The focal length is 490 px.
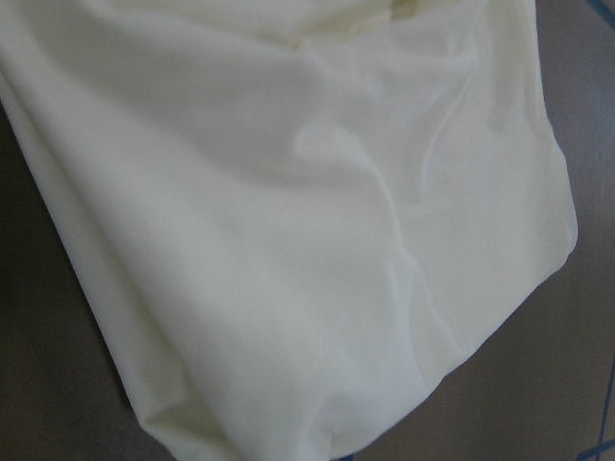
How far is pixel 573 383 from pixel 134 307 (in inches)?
17.37

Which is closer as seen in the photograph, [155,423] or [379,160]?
[155,423]

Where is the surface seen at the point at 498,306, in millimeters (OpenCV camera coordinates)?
(138, 55, 358)

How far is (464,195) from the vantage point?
31.8cm

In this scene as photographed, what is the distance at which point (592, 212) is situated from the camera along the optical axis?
45.2 centimetres

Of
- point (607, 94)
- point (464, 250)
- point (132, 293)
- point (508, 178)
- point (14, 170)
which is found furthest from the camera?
point (607, 94)

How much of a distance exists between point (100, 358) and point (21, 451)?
0.04 metres

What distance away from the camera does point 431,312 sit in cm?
30.3

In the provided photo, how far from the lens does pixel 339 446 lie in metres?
0.25

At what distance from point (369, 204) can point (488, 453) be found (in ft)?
0.82

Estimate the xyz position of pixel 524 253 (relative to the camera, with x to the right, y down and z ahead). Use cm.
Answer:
(16.3, 1.7, 37.5)

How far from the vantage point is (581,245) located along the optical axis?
1.461 ft

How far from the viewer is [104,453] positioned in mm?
191

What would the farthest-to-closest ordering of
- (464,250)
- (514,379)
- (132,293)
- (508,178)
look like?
1. (514,379)
2. (508,178)
3. (464,250)
4. (132,293)

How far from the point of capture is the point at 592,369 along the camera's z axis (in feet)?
1.62

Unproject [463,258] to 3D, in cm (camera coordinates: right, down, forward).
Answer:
(10.2, 1.9, 32.6)

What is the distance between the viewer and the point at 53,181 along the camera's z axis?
0.17m

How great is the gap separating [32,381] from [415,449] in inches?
9.52

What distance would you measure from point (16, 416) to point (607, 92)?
0.50m

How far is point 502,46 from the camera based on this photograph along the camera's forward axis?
326 millimetres

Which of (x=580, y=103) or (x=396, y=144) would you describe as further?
(x=580, y=103)

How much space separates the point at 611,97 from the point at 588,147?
0.06 metres

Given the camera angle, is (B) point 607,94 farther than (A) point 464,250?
Yes
